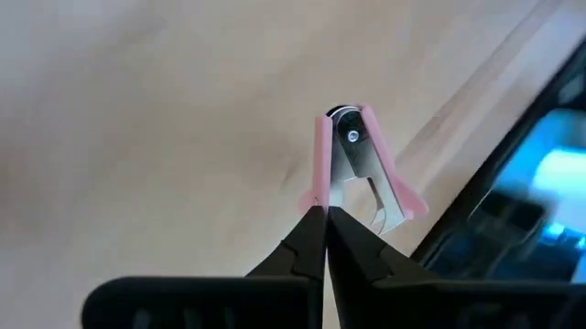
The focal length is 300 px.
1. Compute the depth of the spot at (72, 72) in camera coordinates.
The camera is 9.4 cm from the spot at (72, 72).
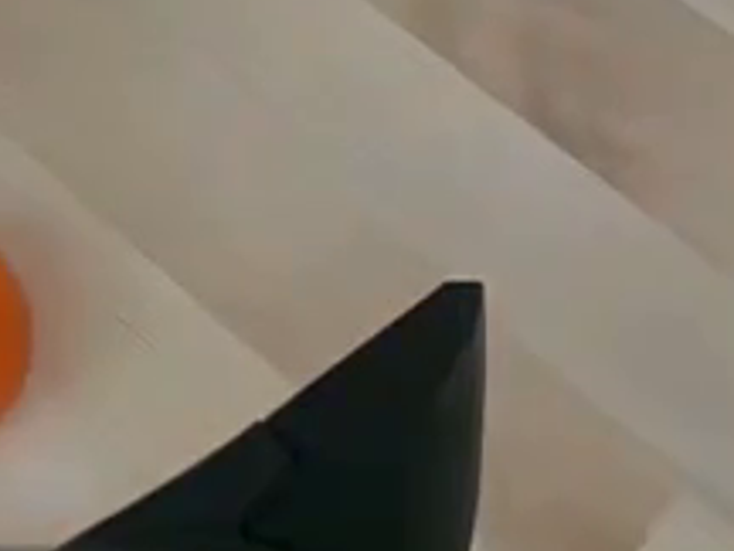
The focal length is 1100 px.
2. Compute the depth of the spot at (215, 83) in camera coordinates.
The camera is 31.1 cm from the spot at (215, 83).
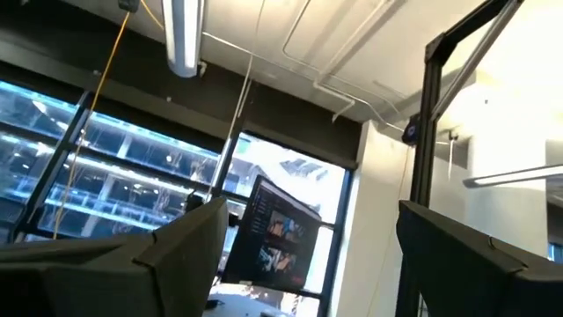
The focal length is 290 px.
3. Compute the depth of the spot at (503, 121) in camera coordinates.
The camera is 293.9 cm from the spot at (503, 121).
